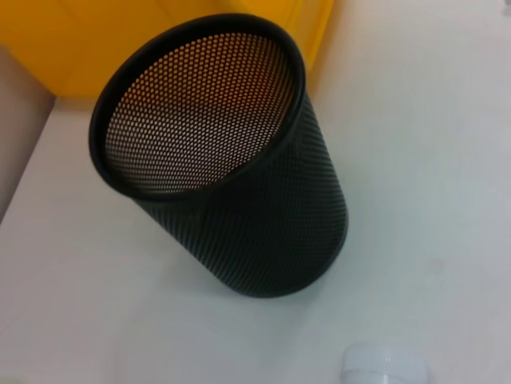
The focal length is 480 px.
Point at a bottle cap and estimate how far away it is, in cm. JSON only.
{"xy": [383, 367], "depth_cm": 20.6}
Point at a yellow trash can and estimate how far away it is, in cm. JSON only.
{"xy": [88, 48], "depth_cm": 29.3}
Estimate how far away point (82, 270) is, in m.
0.288
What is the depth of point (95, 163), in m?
0.172
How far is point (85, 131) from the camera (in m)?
0.349
